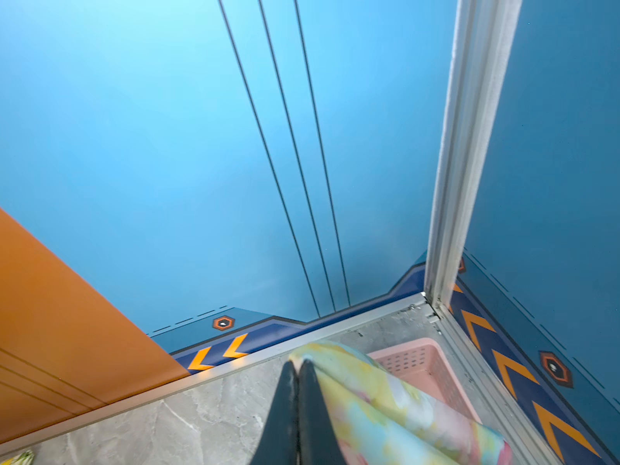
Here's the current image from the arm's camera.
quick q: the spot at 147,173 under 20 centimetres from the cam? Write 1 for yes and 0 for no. 0
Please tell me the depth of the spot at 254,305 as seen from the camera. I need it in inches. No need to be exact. 20 inches.
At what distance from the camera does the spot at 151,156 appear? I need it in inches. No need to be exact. 12 inches.
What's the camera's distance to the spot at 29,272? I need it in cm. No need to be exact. 35 centimetres.
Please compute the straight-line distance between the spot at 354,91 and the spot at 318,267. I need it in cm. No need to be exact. 29 centimetres.
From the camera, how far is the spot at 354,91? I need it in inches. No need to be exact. 13 inches.
